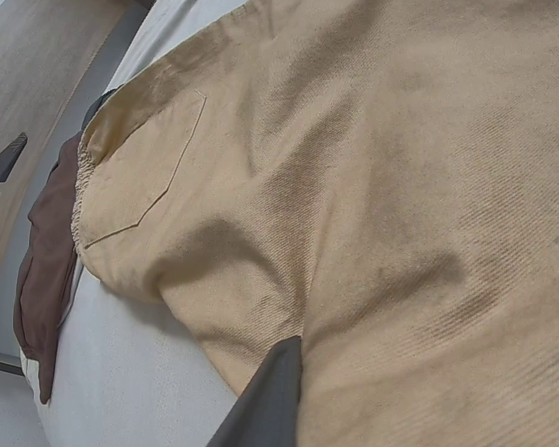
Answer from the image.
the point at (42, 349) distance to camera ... 40.3 cm
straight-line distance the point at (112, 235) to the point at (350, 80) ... 22.9 cm
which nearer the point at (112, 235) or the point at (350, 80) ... The point at (350, 80)
